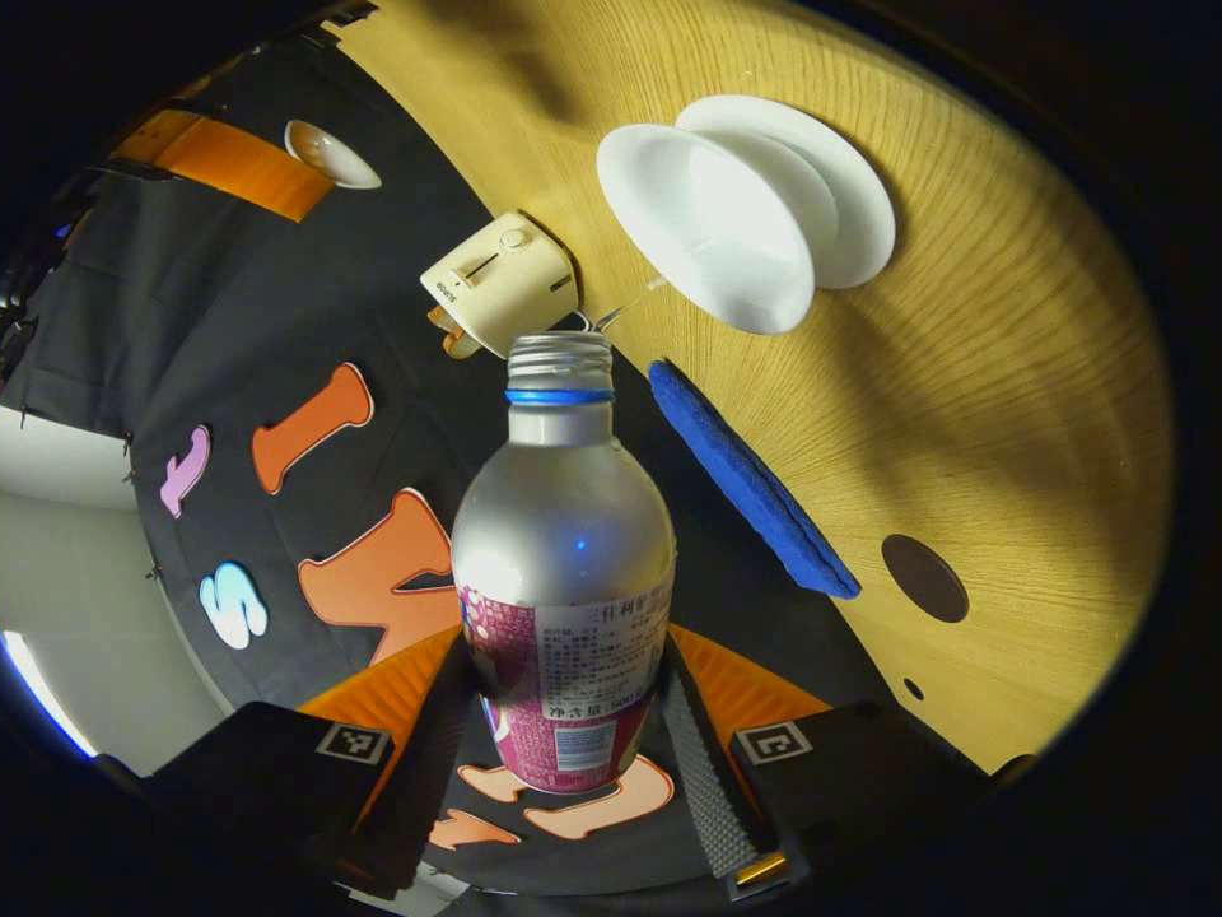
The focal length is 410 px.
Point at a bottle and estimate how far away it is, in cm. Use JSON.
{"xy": [561, 530], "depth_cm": 8.7}
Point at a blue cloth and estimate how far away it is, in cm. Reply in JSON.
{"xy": [737, 469], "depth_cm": 38.9}
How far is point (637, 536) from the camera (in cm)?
9.0
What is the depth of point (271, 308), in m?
0.546
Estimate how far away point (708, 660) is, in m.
0.105
